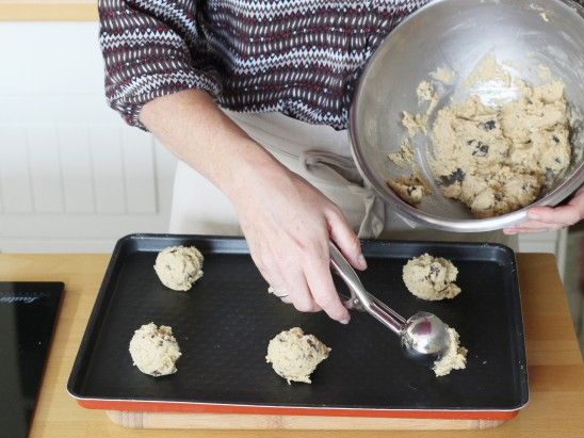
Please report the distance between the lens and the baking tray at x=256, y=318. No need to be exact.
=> approximately 1.3 m
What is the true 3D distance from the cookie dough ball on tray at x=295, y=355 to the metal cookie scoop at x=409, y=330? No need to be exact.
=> approximately 0.1 m
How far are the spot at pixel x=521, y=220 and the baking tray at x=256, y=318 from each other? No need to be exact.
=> approximately 0.3 m
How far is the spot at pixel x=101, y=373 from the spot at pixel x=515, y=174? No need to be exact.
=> approximately 0.4 m
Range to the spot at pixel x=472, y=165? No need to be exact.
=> approximately 1.3 m
